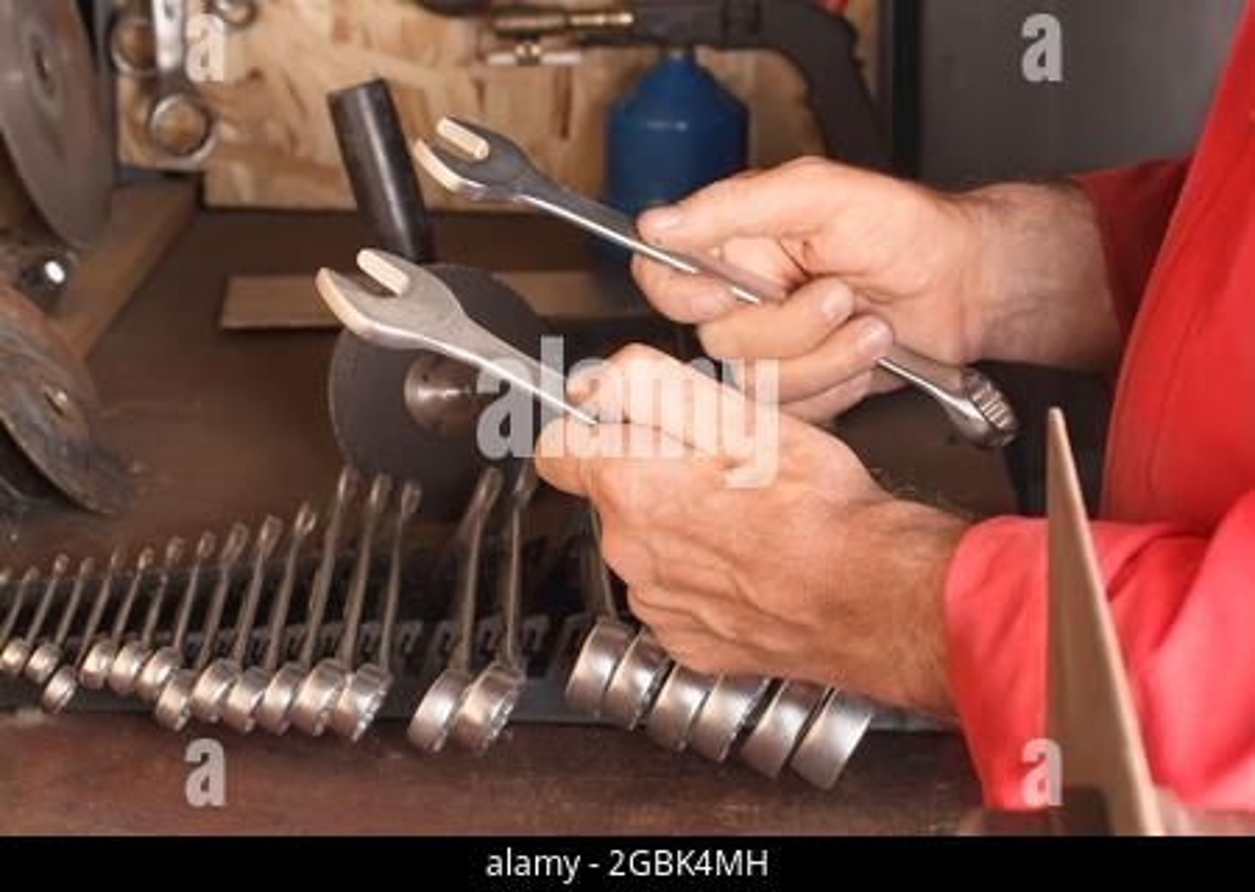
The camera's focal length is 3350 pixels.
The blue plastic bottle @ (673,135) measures 0.3 ft across.
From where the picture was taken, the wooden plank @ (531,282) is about 6.9 ft away.
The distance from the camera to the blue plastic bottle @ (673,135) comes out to 7.2 ft.
